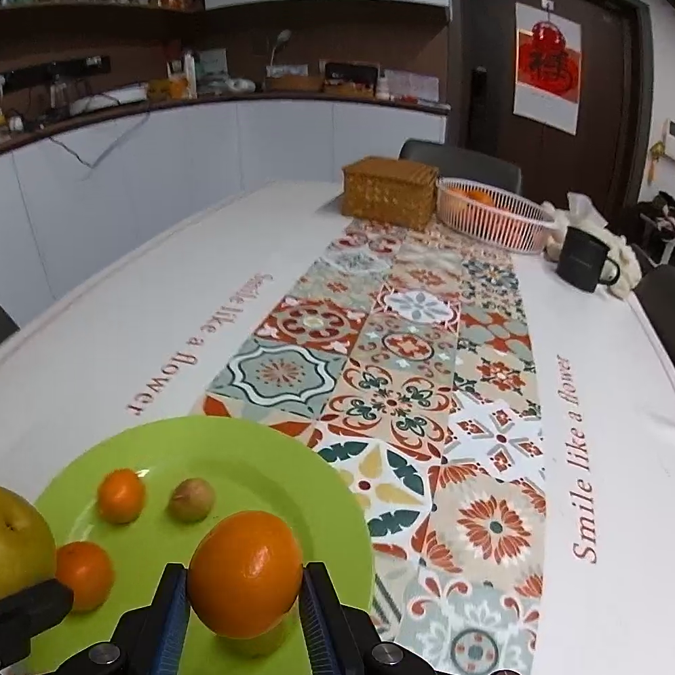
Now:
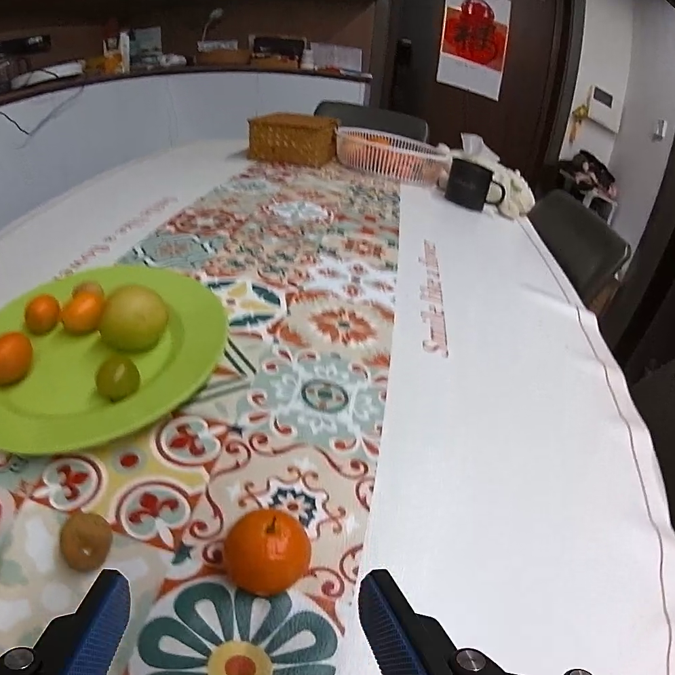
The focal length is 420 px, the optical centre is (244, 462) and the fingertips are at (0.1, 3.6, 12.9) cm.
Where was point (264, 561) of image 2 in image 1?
out of view
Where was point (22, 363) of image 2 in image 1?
[103, 593]
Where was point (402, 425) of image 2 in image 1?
out of view
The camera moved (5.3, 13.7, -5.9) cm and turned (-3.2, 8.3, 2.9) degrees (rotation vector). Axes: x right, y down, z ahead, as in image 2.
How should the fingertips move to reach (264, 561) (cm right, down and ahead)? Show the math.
Same point in image 1: out of view, so can't triangulate
Depth by eye ~ 17.8 cm
Right of the camera = (x - centre x) * depth / focal length = (264 - 244) * 17.8 / 420 = 0.8 cm
Down from the camera = (y - centre y) * depth / focal length = (561 - 462) * 17.8 / 420 = 4.2 cm
Offset = (right, down, depth) - fingertips = (0.8, 4.2, 17.8) - (0.1, 3.6, 12.9) = (0.7, 0.6, 4.9) cm
If I closed now, would that point be between the fingertips? no
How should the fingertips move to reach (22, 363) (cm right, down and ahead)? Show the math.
Same point in image 1: (103, 593)
Lens distortion: too large to triangulate
Depth by eye ~ 26.5 cm
Right of the camera ~ -15.9 cm
Down from the camera ~ -7.1 cm
Offset = (right, down, depth) - fingertips = (-15.9, -7.1, 26.5) - (0.1, 3.6, 12.9) = (-16.0, -10.7, 13.6) cm
If I closed now, would that point be between the fingertips? no
